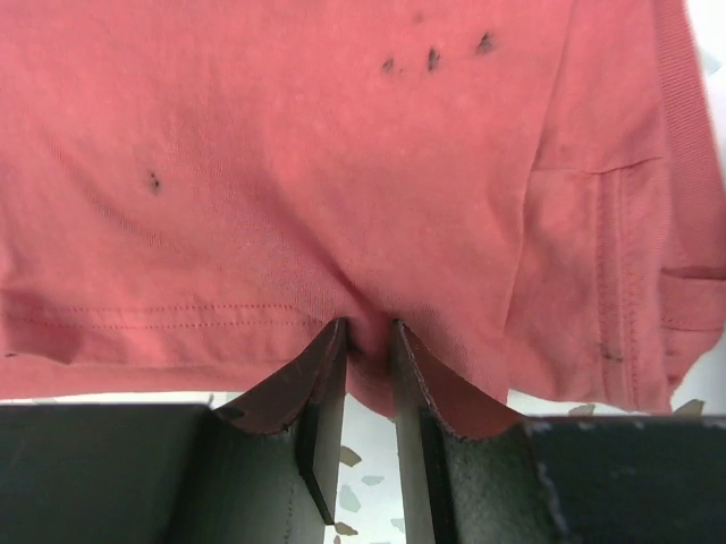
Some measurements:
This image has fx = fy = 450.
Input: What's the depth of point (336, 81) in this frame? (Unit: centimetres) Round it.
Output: 13 cm
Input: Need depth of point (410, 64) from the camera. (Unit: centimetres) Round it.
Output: 12 cm
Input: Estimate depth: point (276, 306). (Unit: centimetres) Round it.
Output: 15 cm
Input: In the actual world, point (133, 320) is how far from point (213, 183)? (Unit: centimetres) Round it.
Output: 6 cm
